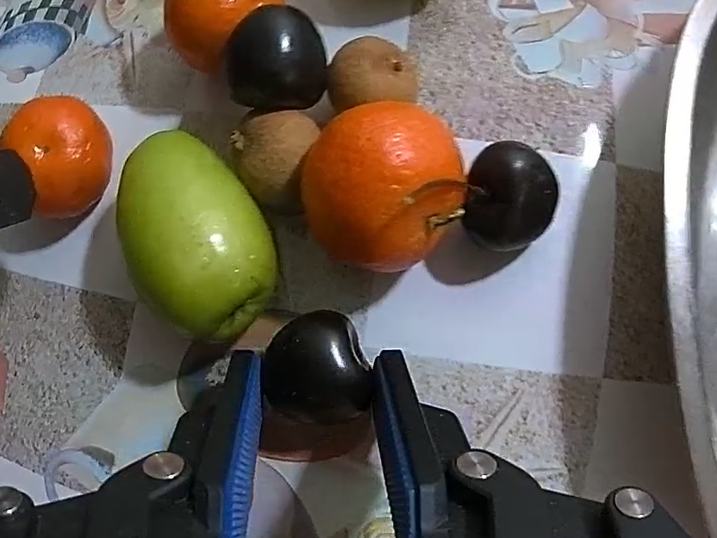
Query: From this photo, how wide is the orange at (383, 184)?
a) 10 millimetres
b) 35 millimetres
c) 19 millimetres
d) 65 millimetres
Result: b
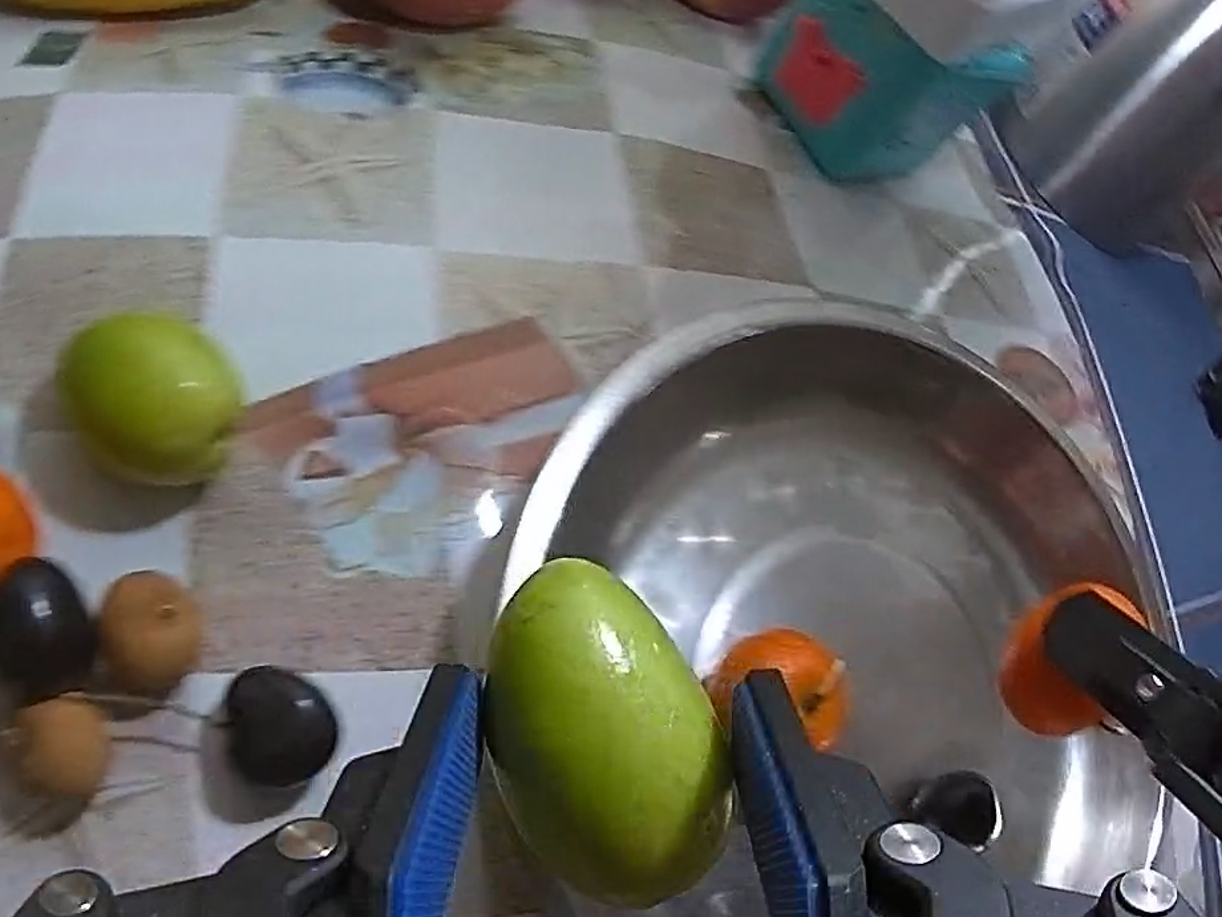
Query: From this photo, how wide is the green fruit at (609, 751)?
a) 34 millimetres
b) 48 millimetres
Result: a
